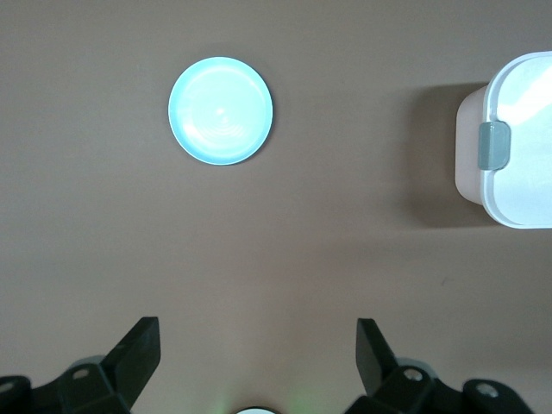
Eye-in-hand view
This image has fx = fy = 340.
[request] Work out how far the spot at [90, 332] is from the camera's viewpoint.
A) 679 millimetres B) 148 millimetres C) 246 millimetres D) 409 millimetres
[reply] A
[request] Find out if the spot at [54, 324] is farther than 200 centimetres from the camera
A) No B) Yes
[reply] A
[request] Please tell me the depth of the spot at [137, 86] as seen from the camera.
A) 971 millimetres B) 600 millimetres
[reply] B
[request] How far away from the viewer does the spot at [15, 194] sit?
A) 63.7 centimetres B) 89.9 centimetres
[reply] A
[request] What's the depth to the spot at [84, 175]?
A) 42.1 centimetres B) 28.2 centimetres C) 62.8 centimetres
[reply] C
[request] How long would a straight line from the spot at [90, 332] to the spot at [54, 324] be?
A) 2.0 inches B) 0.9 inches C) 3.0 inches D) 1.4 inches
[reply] C
